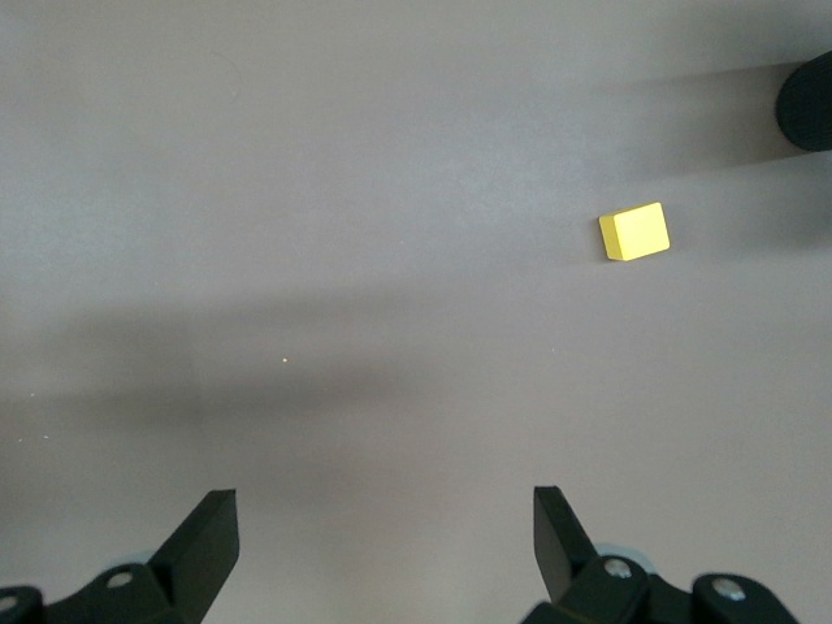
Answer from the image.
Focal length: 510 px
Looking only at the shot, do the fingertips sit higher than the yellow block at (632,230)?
No.
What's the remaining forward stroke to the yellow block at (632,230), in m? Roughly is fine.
~0.36 metres.
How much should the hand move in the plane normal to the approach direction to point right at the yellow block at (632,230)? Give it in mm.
Right by 233 millimetres, then up by 104 millimetres.
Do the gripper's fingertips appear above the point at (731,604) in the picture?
Yes.
